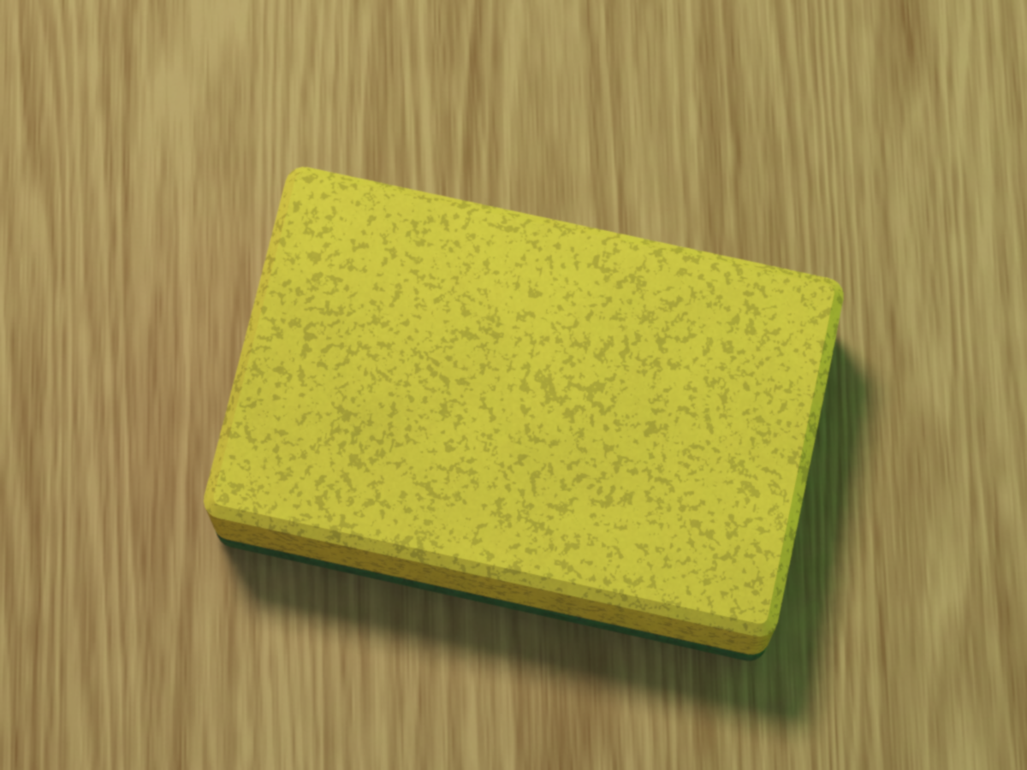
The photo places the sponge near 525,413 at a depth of 0.560 m.
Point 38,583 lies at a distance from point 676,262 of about 0.136 m.
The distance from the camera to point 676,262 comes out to 0.567 m.
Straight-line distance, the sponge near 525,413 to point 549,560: 0.028 m.
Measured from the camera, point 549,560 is 0.552 m away.
